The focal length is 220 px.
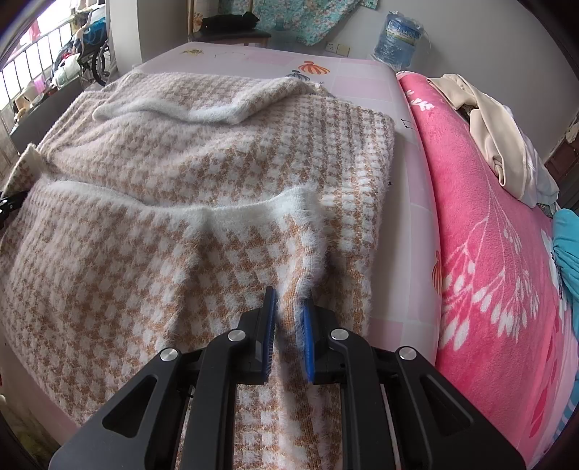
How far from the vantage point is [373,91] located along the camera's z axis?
0.28 m

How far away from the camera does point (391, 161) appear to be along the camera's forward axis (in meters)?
0.18

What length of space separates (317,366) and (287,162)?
5.31 inches

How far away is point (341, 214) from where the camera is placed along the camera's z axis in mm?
135

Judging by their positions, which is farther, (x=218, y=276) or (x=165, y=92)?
(x=165, y=92)

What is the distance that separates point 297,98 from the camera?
193mm

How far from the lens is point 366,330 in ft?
0.38

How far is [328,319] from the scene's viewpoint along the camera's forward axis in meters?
0.09

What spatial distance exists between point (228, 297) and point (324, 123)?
17.1 centimetres

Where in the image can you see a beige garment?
(499, 126)

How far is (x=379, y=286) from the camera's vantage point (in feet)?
0.45

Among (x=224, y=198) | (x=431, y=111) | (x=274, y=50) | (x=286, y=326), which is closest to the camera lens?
(x=286, y=326)

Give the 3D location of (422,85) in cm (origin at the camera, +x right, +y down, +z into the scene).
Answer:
(28.6, -32.6, 32.3)

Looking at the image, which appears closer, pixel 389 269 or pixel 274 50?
pixel 389 269

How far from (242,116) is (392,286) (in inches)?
6.83

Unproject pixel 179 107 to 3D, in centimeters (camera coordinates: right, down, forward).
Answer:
(-10.0, -12.3, 16.4)

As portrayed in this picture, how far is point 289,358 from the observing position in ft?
0.32

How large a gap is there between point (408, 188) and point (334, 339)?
0.17 meters
